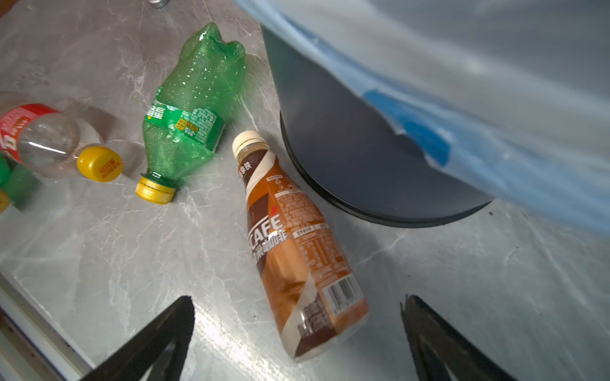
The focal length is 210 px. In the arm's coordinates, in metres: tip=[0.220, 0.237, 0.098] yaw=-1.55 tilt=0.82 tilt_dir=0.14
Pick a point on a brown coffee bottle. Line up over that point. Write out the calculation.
Brown coffee bottle: at (297, 251)
Going straight down, the gripper lands at: (301, 299)
Offset right in the picture ≈ -0.003 m
Offset up in the picture ≈ 0.024 m
Picture right, in the arm's axes = (cos(yaw), sin(yaw)) = (cos(-1.55), sin(-1.55)) = (0.021, -1.000)
Picture up, in the arm's axes = (-sin(yaw), cos(yaw)) = (1.000, 0.021)
Move = offset right × picture right + offset up × picture up = -0.003 × (0.021, -1.000) + 0.024 × (1.000, 0.021) = (0.024, 0.004) m
New position = tip + move = (0.220, 0.237) + (0.024, 0.004) = (0.244, 0.241) m
Length of the move = √(0.024² + 0.004²) = 0.024 m
Lined up to begin with (within 0.02 m)? 0.024 ≥ 0.02, so no
